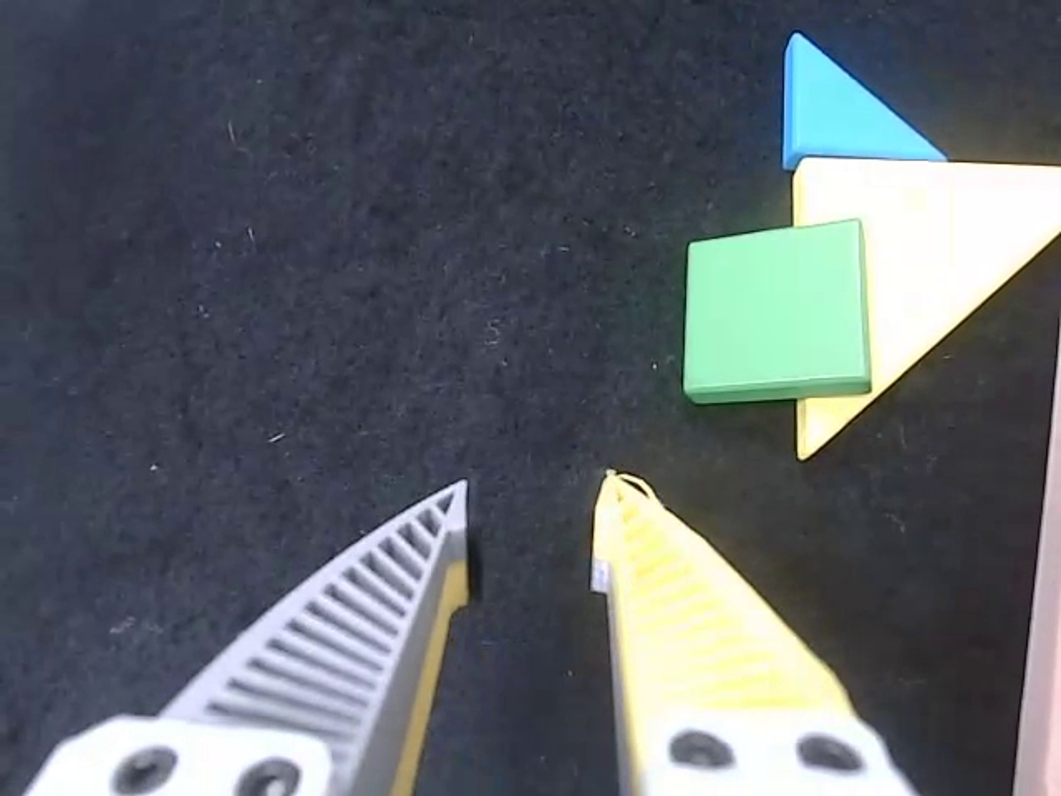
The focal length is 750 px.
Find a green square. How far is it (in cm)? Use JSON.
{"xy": [780, 314], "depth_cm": 14.8}
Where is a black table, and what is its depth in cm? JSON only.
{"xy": [251, 249], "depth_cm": 17.7}
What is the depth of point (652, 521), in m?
0.120
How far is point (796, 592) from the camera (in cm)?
14.7
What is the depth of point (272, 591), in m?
0.153
